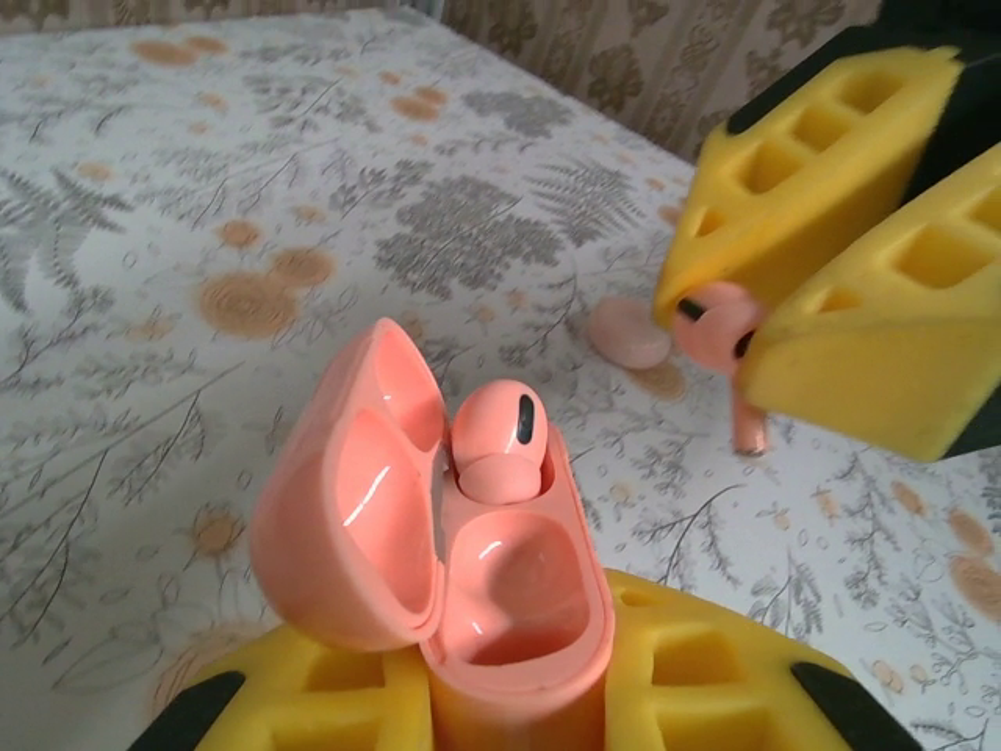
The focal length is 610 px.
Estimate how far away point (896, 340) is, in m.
0.085
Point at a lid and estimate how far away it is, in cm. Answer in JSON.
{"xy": [346, 531], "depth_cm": 5.3}
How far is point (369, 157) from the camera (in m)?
0.420
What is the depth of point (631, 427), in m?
0.314
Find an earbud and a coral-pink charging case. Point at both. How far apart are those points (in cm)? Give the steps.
Earbud: pixel (502, 423), depth ≈ 8.8 cm
Coral-pink charging case: pixel (498, 590), depth ≈ 7.4 cm
Gap across the image ≈ 1.9 cm
Depth gap = 8.8 - 7.4 = 1.4 cm
Distance = √(gap across the image² + depth gap²) = √(1.9² + 1.4²) = 2.4 cm
